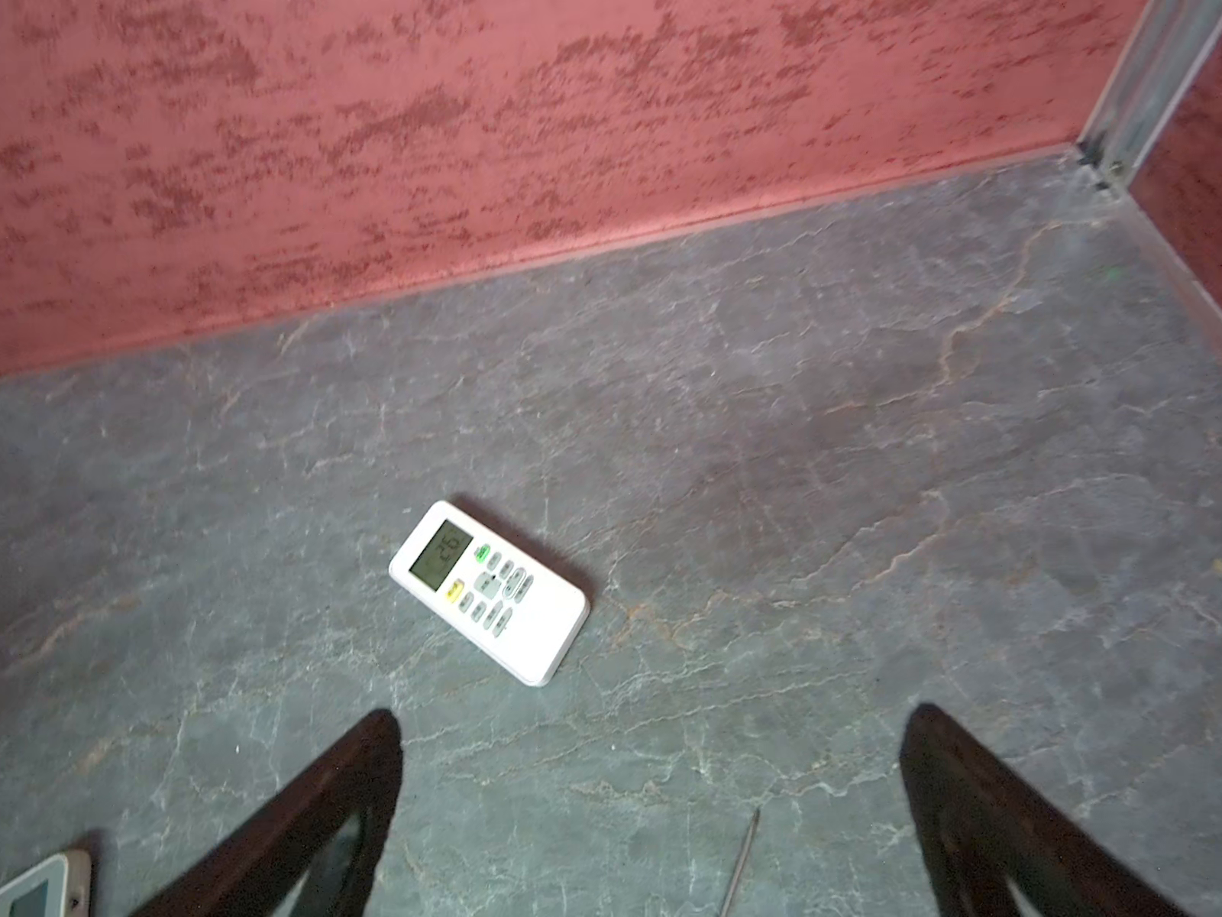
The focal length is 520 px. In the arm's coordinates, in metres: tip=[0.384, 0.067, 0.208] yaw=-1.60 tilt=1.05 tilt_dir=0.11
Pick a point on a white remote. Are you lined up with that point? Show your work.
White remote: pixel (487, 591)
Spot straight below the gripper: (734, 774)
Gap right in the picture ≈ -0.138 m
Gap up in the picture ≈ 0.091 m
Picture right, in the arm's axes = (cos(yaw), sin(yaw)) = (cos(-1.60), sin(-1.60)) = (-0.029, -1.000)
Picture up, in the arm's axes = (-sin(yaw), cos(yaw)) = (1.000, -0.029)
Move = gap right × picture right + gap up × picture up = -0.138 × (-0.029, -1.000) + 0.091 × (1.000, -0.029) = (0.095, 0.135) m
Target = tip + move = (0.384, 0.067) + (0.095, 0.135) = (0.479, 0.202) m
Distance to move = √(0.095² + 0.135²) = 0.165 m
Lined up (within 0.02 m)? 0.165 ≥ 0.02, so no
